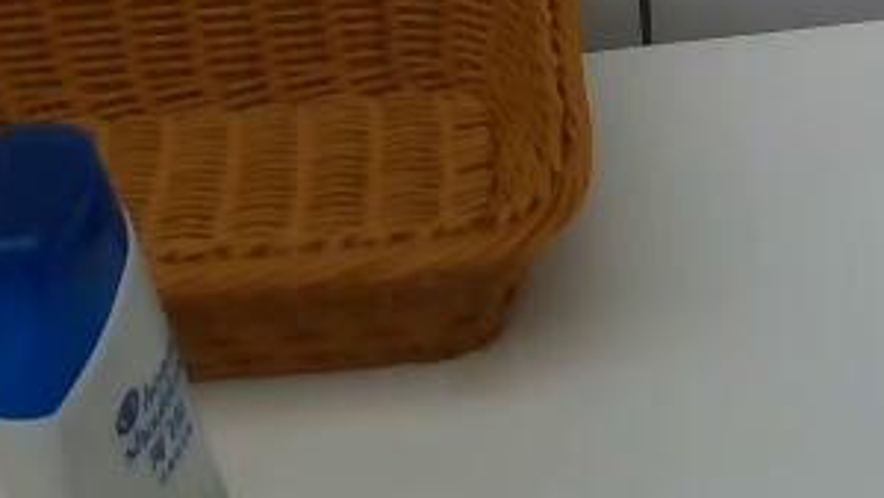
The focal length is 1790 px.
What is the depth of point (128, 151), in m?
0.676
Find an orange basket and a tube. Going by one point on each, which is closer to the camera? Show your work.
Orange basket: at (139, 122), depth ≈ 68.7 cm
Tube: at (110, 475), depth ≈ 39.2 cm
Comparison: 39.2 < 68.7
Answer: tube
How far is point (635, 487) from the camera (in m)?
0.534
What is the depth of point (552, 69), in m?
0.587
